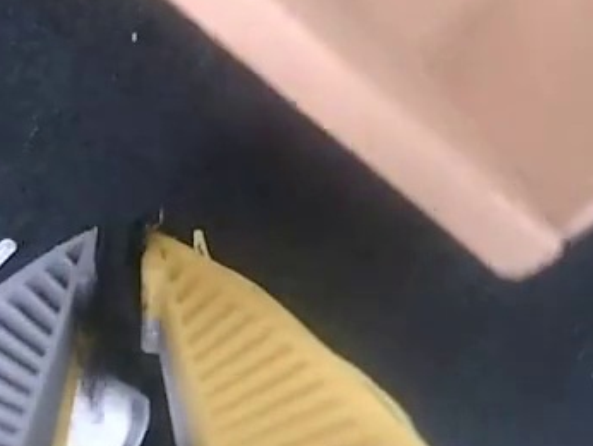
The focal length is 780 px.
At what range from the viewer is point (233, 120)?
0.140 metres

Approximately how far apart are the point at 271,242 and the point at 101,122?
0.136 ft

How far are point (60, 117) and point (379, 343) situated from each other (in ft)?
0.273

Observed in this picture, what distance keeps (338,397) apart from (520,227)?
29 mm

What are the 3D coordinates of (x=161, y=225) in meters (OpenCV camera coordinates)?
(-0.026, 0.001, 0.148)

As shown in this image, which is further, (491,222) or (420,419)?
(420,419)

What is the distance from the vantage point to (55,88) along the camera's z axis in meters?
0.130

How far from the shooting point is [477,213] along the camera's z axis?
93 mm

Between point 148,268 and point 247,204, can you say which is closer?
point 148,268

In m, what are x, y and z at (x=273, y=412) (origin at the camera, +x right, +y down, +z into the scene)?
(-0.003, 0.022, 0.096)

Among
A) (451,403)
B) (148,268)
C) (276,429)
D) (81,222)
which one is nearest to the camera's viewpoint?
(276,429)

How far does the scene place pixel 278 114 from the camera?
0.141 m

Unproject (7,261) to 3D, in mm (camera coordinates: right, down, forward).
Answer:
(-55, 8, 146)

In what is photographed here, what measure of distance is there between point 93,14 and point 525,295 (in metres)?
0.106

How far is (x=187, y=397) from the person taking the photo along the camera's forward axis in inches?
4.00

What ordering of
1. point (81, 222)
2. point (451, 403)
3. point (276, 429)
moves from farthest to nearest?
1. point (451, 403)
2. point (81, 222)
3. point (276, 429)

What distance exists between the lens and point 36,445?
94mm

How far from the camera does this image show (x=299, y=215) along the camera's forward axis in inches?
6.01

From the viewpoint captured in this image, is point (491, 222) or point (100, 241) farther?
point (100, 241)

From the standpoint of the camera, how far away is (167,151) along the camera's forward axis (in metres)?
0.140

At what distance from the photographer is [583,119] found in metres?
0.105

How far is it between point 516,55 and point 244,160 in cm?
5.0
